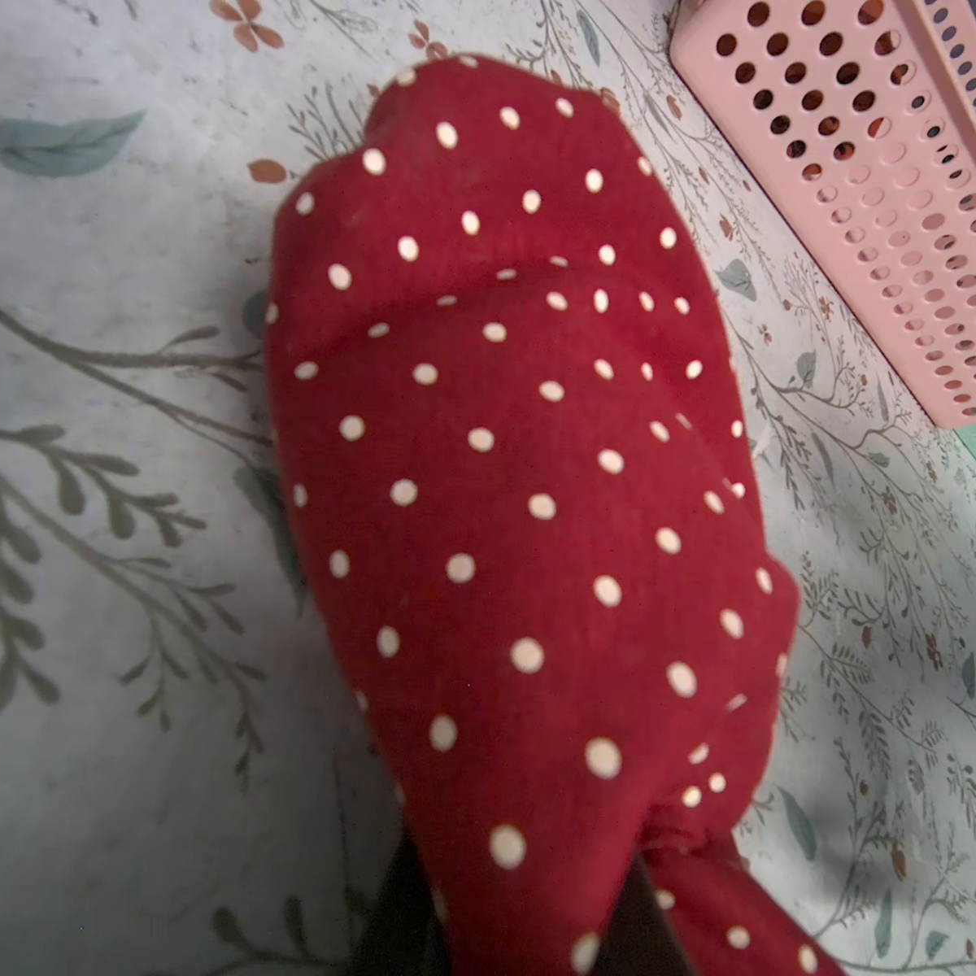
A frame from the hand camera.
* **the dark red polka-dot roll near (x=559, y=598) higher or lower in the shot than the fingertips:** higher
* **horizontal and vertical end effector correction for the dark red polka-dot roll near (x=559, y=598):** right: 1 cm, then up: 5 cm
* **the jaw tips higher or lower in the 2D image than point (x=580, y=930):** higher
